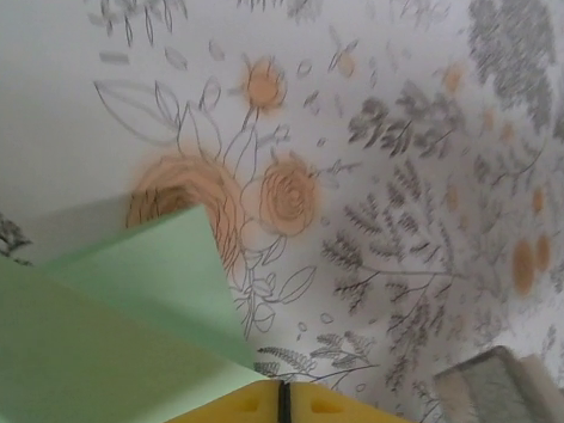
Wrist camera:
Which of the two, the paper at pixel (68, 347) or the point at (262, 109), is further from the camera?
the point at (262, 109)
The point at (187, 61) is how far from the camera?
about 14.0 cm
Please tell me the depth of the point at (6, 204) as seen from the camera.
about 10.4 cm
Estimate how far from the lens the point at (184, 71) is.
about 13.9 cm
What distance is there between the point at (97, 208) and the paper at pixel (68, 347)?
about 3.8 cm
